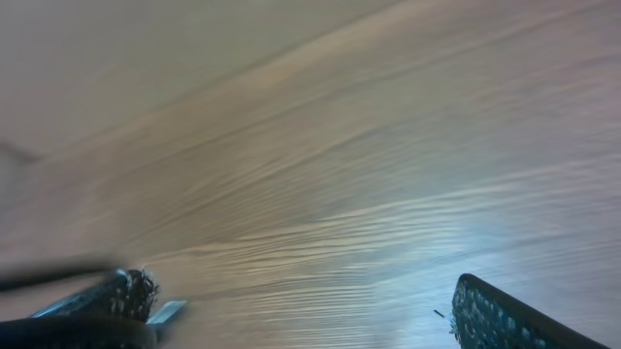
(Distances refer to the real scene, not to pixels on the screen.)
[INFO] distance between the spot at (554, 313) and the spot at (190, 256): 17.8 inches
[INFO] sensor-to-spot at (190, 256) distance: 19.2 inches
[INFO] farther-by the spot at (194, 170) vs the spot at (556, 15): 6.8 inches
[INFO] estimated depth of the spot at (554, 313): 10.8 inches
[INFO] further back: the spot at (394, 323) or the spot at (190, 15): The spot at (190, 15)
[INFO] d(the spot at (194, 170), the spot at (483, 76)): 19.2 inches
